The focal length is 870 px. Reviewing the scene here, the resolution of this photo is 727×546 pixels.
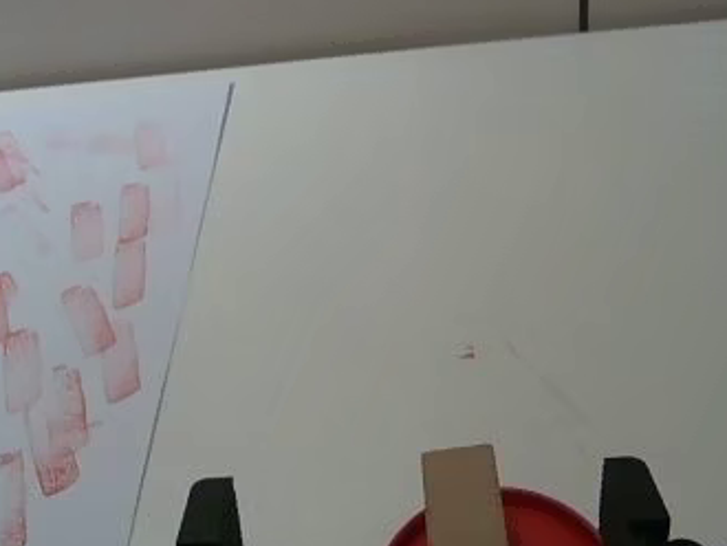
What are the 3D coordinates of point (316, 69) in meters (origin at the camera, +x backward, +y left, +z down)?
(-0.440, 0.024, -0.103)

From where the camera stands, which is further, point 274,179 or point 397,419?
point 274,179

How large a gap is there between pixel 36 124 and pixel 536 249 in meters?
0.263

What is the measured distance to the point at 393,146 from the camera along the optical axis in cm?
38.3

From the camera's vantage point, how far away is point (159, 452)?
28.1 cm

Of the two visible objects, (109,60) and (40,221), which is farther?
(109,60)

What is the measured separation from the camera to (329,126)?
40.1 centimetres

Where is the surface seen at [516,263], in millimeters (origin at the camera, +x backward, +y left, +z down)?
(-321, -57, -4)

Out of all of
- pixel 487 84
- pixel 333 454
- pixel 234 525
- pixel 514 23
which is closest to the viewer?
pixel 234 525

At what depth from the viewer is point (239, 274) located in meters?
0.338

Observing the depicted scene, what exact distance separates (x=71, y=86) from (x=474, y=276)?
26.2 cm

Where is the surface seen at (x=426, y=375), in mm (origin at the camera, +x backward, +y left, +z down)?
(-289, -21, 34)

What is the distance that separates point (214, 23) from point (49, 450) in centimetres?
24.8

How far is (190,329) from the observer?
32.0cm

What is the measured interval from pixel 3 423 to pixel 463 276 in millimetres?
168

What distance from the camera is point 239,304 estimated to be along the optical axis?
0.325 m

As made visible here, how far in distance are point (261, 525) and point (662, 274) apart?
0.164 metres

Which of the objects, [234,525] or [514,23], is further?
[514,23]

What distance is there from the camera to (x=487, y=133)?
38.1cm

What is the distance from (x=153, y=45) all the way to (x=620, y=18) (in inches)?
9.53

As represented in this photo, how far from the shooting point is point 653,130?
0.366m

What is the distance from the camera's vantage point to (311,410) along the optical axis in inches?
11.20

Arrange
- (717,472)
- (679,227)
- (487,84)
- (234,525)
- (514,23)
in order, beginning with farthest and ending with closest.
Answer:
(514,23)
(487,84)
(679,227)
(717,472)
(234,525)
